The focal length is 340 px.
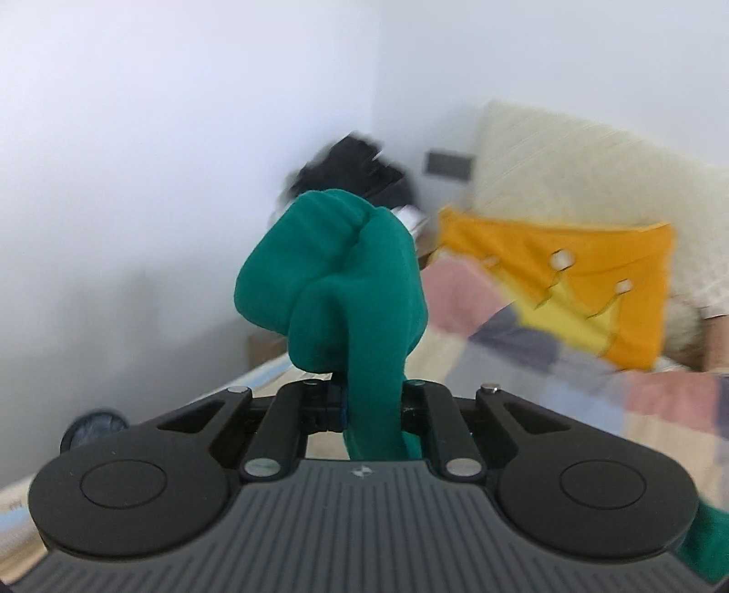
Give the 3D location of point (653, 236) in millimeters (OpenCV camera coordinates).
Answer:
(719, -129, 627)

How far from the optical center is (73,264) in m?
0.567

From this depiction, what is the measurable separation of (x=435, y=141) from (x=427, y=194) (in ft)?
0.628

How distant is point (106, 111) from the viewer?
1.688ft

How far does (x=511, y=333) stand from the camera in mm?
643

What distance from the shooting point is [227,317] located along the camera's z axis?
101.7 centimetres

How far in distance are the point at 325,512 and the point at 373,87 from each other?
138.2 centimetres

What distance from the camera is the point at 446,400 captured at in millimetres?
94

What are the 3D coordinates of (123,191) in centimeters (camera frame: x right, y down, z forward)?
(-54.7, -22.1, 62.7)

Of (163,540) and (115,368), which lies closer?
(163,540)

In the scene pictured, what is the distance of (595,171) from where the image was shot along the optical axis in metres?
0.740

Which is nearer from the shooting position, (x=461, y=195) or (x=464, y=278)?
(x=464, y=278)

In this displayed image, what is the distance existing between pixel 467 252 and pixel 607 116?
23.66 inches

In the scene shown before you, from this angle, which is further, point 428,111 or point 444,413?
point 428,111

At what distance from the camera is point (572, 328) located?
25.79 inches

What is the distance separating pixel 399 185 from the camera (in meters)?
1.142

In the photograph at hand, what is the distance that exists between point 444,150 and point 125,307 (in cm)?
107.4

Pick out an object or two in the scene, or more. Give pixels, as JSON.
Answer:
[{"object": "bunched cuff", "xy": [337, 273]}]
